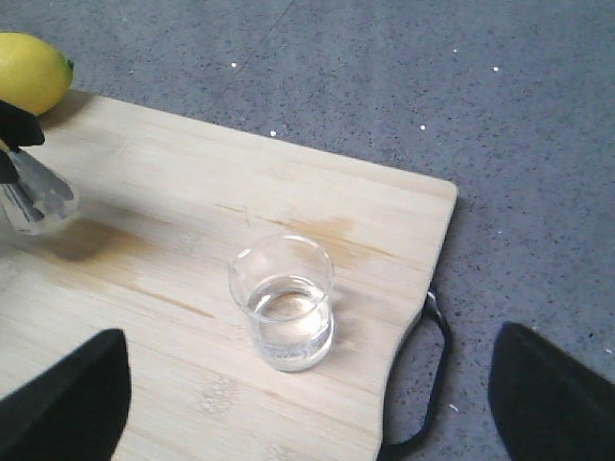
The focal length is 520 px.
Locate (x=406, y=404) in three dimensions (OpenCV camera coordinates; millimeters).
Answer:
(53, 92, 280)

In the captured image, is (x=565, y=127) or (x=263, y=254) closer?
(x=263, y=254)

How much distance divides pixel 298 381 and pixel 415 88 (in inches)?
10.99

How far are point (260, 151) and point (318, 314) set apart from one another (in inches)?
6.73

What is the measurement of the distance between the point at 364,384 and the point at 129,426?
0.118m

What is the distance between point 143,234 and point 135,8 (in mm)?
326

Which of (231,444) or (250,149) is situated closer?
(231,444)

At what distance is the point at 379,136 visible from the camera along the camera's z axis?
41.1 cm

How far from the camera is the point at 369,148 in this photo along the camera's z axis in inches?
15.86

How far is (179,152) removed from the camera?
38.7 cm

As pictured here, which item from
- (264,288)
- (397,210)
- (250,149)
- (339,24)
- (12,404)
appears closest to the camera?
(12,404)

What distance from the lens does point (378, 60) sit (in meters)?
0.472

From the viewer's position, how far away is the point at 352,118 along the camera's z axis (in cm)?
42.5

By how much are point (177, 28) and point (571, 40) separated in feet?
1.229

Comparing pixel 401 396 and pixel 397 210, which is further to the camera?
pixel 397 210

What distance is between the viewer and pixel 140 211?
0.354 m

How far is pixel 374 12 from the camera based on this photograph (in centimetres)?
52.1

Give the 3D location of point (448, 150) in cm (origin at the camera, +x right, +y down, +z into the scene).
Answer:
(10.7, -6.1, 39.5)

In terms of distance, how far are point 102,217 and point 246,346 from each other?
14.1cm

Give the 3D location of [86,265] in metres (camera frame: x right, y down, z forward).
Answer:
(-0.136, 0.022, 0.329)

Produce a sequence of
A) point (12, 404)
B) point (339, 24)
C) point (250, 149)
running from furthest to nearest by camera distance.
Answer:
1. point (339, 24)
2. point (250, 149)
3. point (12, 404)

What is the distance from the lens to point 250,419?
0.263 m

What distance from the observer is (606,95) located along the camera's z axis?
42.1cm
